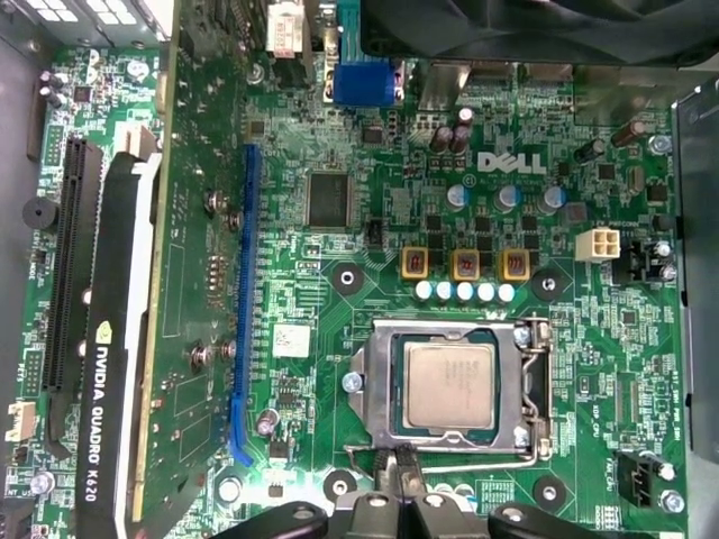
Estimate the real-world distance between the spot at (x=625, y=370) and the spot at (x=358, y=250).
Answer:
about 10.8 centimeters
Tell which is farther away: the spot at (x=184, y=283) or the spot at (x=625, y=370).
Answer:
the spot at (x=625, y=370)
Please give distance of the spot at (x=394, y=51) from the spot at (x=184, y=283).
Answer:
about 8.0 centimeters
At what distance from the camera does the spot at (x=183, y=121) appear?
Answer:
about 10.2 centimeters
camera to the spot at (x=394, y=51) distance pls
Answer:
about 11.6 centimeters
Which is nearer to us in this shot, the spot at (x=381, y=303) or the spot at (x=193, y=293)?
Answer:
the spot at (x=193, y=293)
